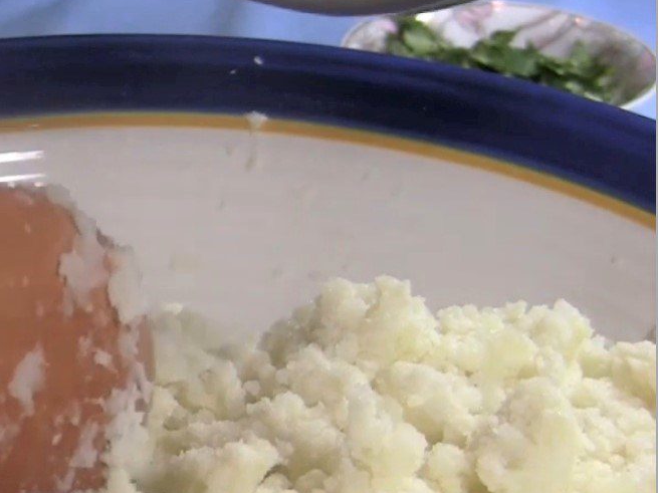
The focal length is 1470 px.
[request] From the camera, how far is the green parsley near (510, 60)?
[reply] The depth is 50.2 centimeters.
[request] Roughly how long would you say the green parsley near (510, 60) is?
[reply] Approximately 8.0 centimeters.
